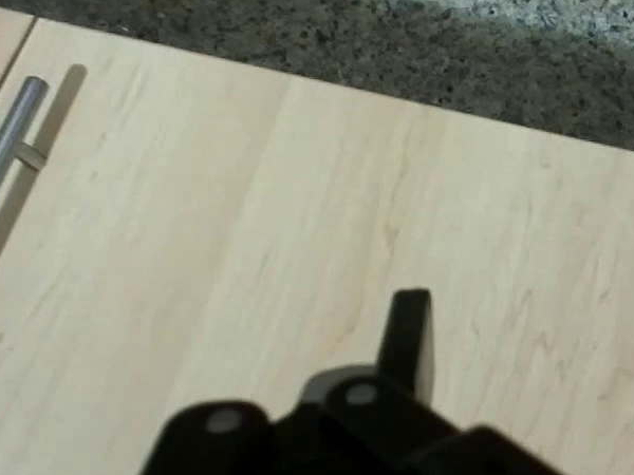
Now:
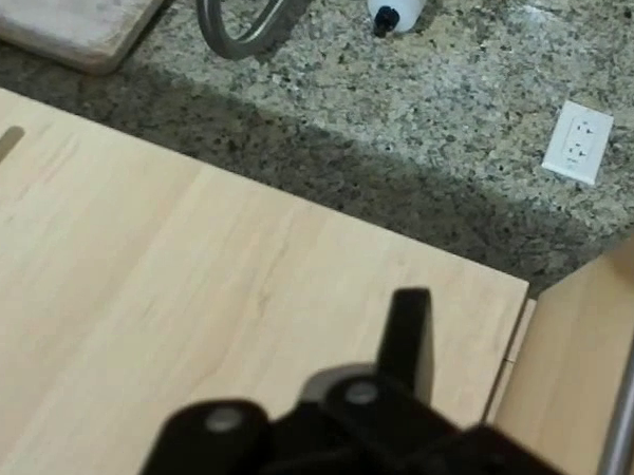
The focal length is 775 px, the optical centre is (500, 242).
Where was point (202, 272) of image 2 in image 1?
[316, 210]
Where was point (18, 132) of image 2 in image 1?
[80, 71]
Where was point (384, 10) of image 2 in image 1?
out of view
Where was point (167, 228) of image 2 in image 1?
[267, 162]
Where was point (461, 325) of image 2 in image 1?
[632, 234]
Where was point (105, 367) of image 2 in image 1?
[230, 338]
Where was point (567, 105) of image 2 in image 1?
out of view
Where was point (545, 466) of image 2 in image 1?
on the gripper
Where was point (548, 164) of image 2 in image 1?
out of view
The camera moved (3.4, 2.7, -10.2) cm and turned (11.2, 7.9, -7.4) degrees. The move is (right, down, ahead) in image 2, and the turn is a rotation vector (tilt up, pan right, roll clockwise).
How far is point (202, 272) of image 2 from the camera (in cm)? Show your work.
Match in image 1: (316, 210)
Lens distortion: small
With the camera's turn undone = (316, 210) rotated by (-11.2, -7.9, 7.4) degrees = (192, 332)
Disparity in y = 332 − 272 = 60 px
Pixels from centre = 332 − 242 = 90 px
Depth = (focal length × move down − pixels from centre × move ahead) ÷ disparity = (775 × 2.7 − 90 × (-10.2)) ÷ 60 = (2092.5 − (-918)) ÷ 60 = 3010.5 ÷ 60 = 50.2 cm
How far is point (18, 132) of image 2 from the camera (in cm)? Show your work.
Match in image 1: (80, 71)
Lens distortion: small
With the camera's turn undone = (80, 71) rotated by (-11.2, -7.9, 7.4) degrees = (-36, 155)
Disparity in x = -36 − 18 = -54 px
Pixels from centre = -36 − 500 = -536 px
Depth = (focal length × move right − pixels from centre × move ahead) ÷ disparity = (775 × 3.4 − (-536) × (-10.2)) ÷ (-54) = (2635 − 5467.2) ÷ (-54) = -2832.2 ÷ (-54) = 52.4 cm
